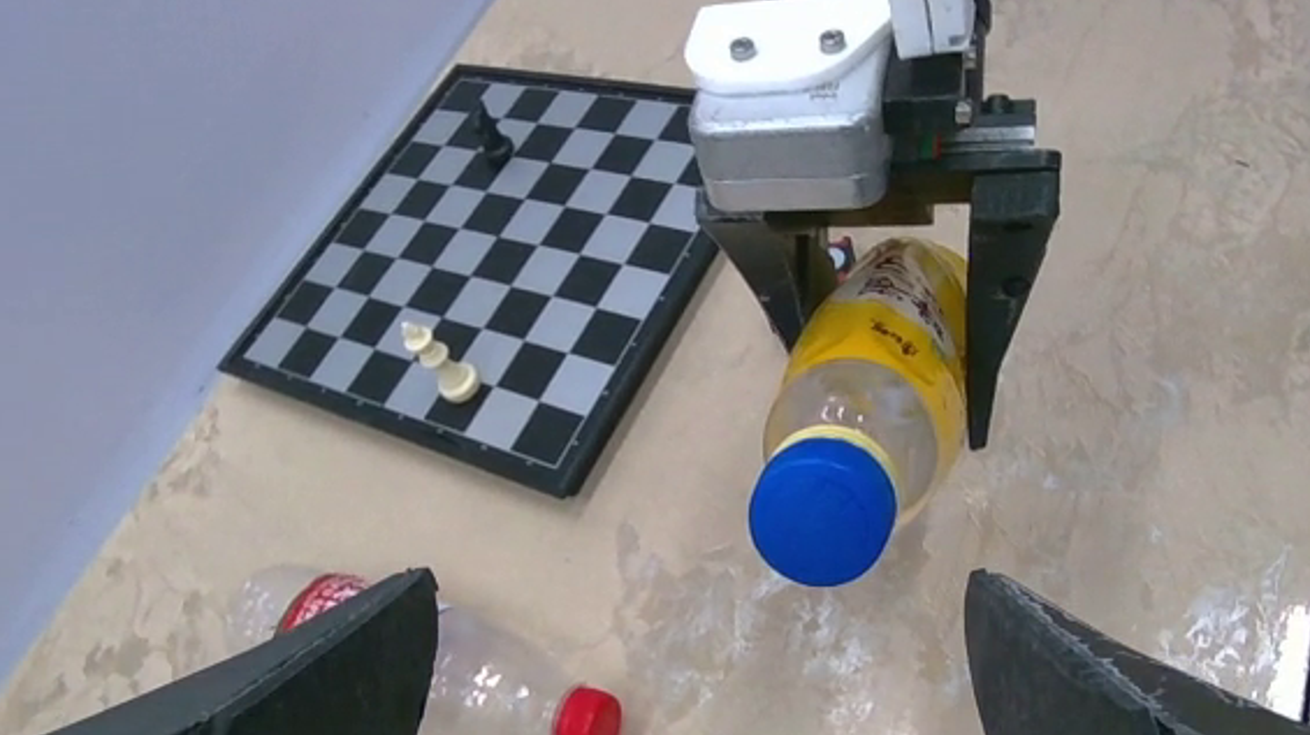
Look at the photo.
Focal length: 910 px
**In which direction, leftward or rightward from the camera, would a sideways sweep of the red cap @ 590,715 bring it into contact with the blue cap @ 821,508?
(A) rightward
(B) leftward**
(A)

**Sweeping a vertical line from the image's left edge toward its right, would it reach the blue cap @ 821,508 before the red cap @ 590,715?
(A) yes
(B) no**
(B)

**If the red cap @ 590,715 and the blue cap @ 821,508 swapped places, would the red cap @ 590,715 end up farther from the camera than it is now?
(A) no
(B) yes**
(A)

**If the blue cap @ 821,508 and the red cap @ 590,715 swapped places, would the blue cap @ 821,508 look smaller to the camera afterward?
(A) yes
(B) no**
(A)

